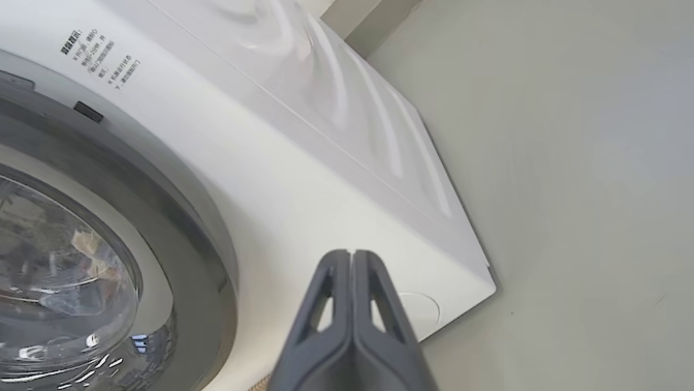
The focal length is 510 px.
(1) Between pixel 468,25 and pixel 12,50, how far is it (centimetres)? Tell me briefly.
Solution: Taking depth into account, pixel 12,50 and pixel 468,25 are 71.4 cm apart.
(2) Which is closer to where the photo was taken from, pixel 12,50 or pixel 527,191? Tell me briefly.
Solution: Between pixel 12,50 and pixel 527,191, the one closer to the camera is pixel 12,50.
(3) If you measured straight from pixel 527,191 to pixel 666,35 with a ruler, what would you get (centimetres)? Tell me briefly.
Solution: Measured in 3D, the distance from pixel 527,191 to pixel 666,35 is 22.7 cm.
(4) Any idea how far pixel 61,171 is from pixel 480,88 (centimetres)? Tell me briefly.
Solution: Taking depth into account, pixel 61,171 and pixel 480,88 are 58.1 cm apart.
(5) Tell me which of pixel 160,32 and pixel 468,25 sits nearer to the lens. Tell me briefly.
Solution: Of pixel 160,32 and pixel 468,25, the one in front from the camera's view is pixel 160,32.
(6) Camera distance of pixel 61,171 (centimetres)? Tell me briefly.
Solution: Pixel 61,171 has a depth from the camera of 34.5 cm.
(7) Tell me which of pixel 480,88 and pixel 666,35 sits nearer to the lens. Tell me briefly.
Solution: Of pixel 666,35 and pixel 480,88, the one nearer the lens is pixel 666,35.
